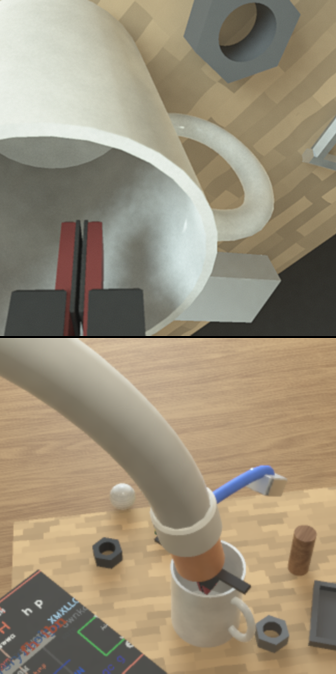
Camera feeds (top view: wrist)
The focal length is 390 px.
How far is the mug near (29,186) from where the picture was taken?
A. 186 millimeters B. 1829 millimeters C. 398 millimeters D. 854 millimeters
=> A.
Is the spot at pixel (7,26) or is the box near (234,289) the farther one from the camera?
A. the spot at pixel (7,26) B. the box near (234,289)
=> B.
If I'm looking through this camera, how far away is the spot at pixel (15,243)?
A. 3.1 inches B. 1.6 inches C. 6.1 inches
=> C.
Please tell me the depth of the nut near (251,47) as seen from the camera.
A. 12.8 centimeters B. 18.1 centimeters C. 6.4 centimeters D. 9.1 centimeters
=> B.
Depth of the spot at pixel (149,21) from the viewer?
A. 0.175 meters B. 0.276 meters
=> A.
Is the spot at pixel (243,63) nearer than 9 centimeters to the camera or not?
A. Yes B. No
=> B.
